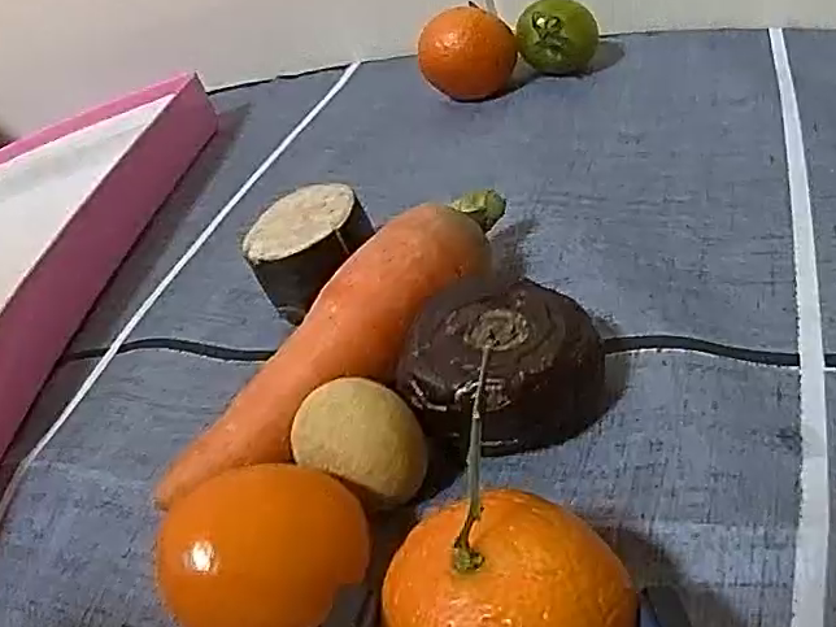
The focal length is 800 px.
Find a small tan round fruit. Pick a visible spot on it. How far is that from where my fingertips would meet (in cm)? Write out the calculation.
Where the fingertips would meet: pixel (516, 616), depth ≈ 12.9 cm
Small tan round fruit: pixel (360, 442), depth ≈ 14.6 cm
Ahead = object depth − fingertip depth = 14.6 − 12.9 = 1.7 cm
Right of the fingertips ≈ -2.9 cm
Down from the fingertips ≈ -2.8 cm
Straight-line distance = √(ahead² + right² + down²) = √(1.7² + (-2.9)² + (-2.8)²) = 4.4 cm
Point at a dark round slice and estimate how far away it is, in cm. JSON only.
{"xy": [504, 364], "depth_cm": 15.4}
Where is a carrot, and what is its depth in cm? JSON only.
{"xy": [339, 332], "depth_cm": 17.1}
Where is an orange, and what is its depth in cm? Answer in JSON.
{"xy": [508, 617], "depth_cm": 10.1}
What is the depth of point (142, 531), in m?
0.168
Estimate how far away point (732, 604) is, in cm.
12.7
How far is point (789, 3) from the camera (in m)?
0.291
